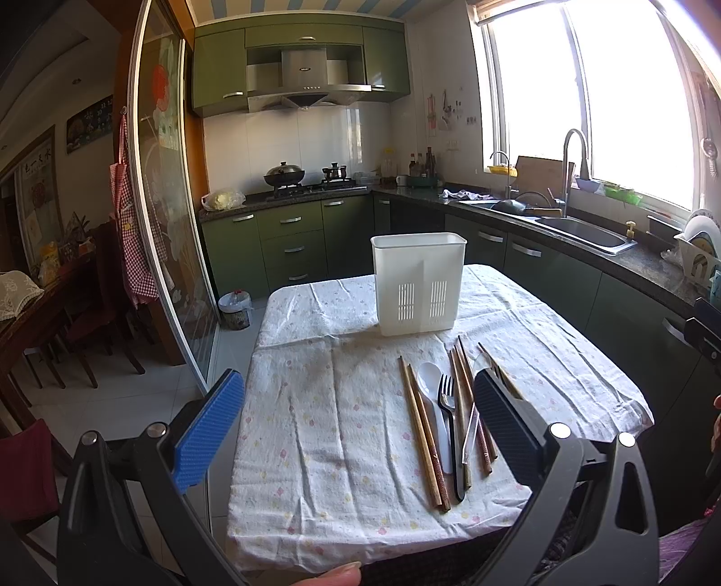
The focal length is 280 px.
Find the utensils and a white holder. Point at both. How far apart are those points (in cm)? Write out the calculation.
Utensils: pixel (443, 415), depth ≈ 30.2 cm
White holder: pixel (419, 284), depth ≈ 41.7 cm
Offset in the image plane ≈ 16.2 cm
Depth offset = 41.7 - 30.2 = 11.5 cm
Distance = √(offset in the image plane² + depth offset²) = √(16.2² + 11.5²) = 19.9 cm
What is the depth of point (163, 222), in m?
1.043
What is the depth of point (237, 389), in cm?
10.5
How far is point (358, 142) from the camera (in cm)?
229.6
